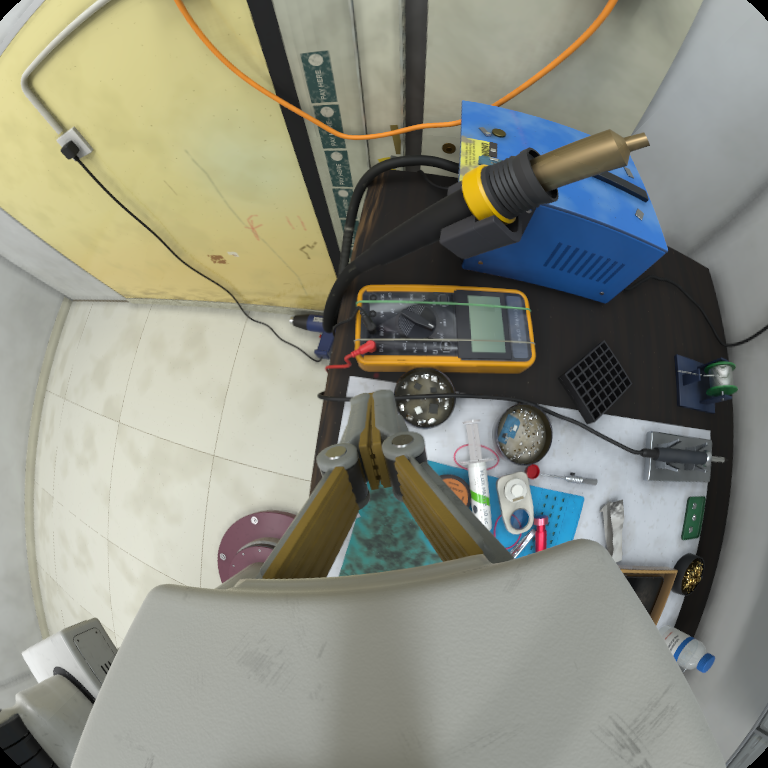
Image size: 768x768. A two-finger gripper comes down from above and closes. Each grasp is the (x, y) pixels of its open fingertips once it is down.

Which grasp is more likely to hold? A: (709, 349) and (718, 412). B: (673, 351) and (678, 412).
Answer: A

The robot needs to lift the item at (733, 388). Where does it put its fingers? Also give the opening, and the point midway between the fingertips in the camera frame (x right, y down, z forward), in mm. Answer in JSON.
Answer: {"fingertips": [[711, 353], [716, 406]], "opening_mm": 77, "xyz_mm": [455, -6, 268]}

